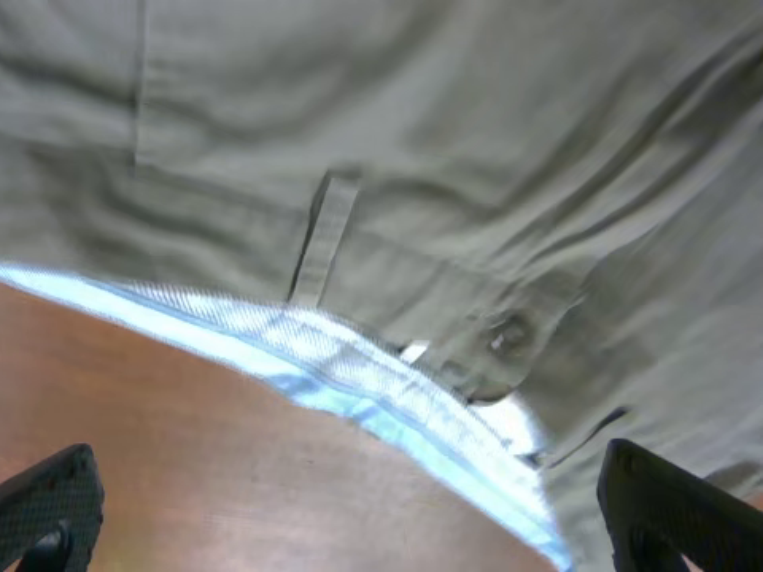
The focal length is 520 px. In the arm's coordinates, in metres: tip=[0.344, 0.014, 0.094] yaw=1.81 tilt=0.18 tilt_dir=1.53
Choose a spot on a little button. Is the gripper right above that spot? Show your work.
Little button: pixel (504, 332)
Spot straight below the gripper: (301, 237)
Gap right in the image: about 0.086 m
Gap up in the image: about -0.051 m
Image right, in the arm's axes = (cos(yaw), sin(yaw)) = (cos(1.81), sin(1.81)) = (-0.237, 0.972)
Image up, in the arm's axes = (-sin(yaw), cos(yaw)) = (-0.972, -0.237)
Move = gap right * image right + gap up * image up = 0.086 * (-0.237, 0.972) + (-0.051) * (-0.972, -0.237) = (0.029, 0.096) m
Goal = tip + move = (0.344, 0.014) + (0.029, 0.096) = (0.373, 0.110) m
Distance to move = sqrt(0.029^2 + 0.096^2) = 0.100 m
Lined up (within 0.02 m)? 0.100 >= 0.02, so no
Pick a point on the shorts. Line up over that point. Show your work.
Shorts: pixel (399, 143)
Spot straight below the gripper: (301, 237)
Gap right in the image: about 0.035 m
Gap up in the image: about 0.034 m
Image right, in the arm's axes = (cos(yaw), sin(yaw)) = (cos(1.81), sin(1.81)) = (-0.237, 0.972)
Image up, in the arm's axes = (-sin(yaw), cos(yaw)) = (-0.972, -0.237)
Move = gap right * image right + gap up * image up = 0.035 * (-0.237, 0.972) + 0.034 * (-0.972, -0.237) = (-0.041, 0.026) m
Goal = tip + move = (0.344, 0.014) + (-0.041, 0.026) = (0.303, 0.040) m
Distance to move = sqrt((-0.041)^2 + 0.026^2) = 0.049 m
Already lined up (within 0.02 m)? 0.049 >= 0.02, so no
